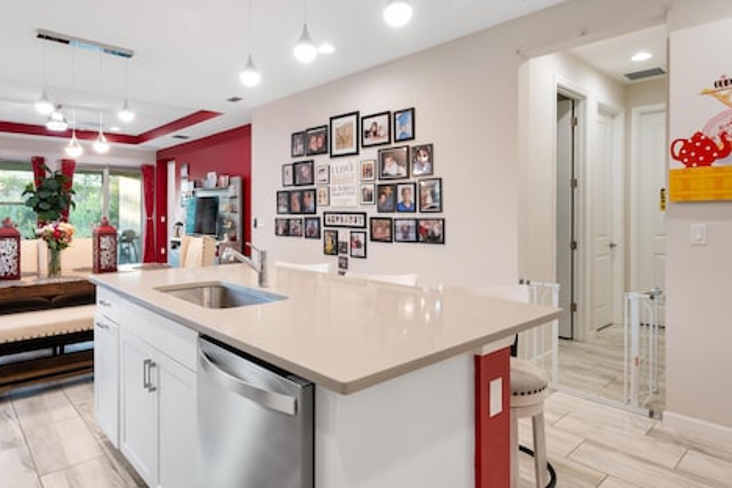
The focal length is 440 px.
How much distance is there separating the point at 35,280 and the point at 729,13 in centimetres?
463

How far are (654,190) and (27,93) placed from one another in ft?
24.5

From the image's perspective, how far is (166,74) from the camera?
14.0ft

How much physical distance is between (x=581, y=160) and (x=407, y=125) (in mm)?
1839

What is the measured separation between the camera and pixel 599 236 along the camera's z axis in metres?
4.81

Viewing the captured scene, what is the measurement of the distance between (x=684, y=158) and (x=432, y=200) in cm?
169

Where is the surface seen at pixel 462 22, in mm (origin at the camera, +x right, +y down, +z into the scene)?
(698, -1639, 3255)

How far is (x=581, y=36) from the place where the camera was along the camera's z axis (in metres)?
2.98

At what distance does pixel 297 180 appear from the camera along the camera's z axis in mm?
4954

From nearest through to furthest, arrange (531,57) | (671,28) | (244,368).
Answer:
(244,368) → (671,28) → (531,57)

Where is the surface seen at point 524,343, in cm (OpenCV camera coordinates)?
(117, 73, 347)

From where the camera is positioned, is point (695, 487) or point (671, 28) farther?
point (671, 28)

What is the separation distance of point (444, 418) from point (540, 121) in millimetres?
3125

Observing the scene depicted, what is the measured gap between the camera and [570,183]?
4569 millimetres

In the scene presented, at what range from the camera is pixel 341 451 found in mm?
1035

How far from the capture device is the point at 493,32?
335 cm

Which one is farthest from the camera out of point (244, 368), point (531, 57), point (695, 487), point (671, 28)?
point (531, 57)

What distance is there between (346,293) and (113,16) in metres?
2.69

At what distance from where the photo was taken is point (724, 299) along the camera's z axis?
2.59m

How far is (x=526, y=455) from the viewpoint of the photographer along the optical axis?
2.44 m

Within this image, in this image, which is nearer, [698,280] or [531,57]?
[698,280]

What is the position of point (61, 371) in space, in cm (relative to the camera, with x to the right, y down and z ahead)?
(-217, 90, 305)

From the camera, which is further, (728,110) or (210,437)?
(728,110)
